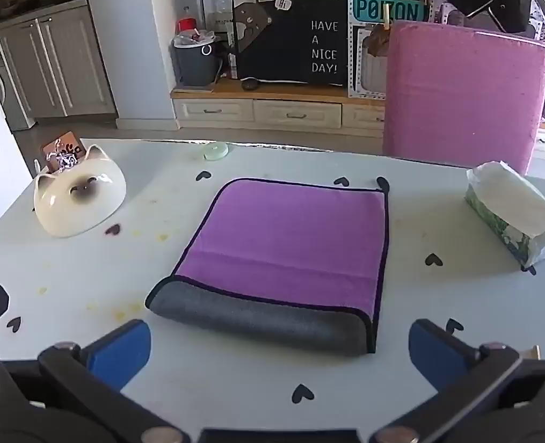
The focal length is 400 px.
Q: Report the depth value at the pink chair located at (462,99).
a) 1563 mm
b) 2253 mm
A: a
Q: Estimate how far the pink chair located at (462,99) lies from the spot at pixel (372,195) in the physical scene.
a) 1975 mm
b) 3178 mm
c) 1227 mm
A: c
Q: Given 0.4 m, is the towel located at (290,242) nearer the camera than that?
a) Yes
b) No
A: b
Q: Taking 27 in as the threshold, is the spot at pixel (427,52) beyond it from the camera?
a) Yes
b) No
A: a
